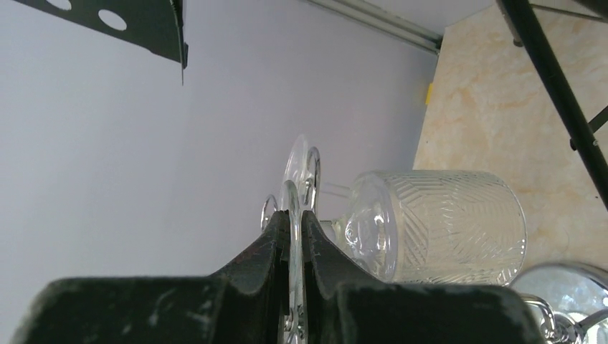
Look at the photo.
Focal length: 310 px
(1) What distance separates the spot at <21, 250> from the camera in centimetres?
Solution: 50.8 centimetres
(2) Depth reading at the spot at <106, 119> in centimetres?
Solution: 52.6 centimetres
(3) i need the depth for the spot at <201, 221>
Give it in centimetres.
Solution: 58.7 centimetres
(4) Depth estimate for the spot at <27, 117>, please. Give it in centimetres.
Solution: 49.5 centimetres
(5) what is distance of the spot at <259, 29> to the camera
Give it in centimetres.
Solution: 58.6 centimetres
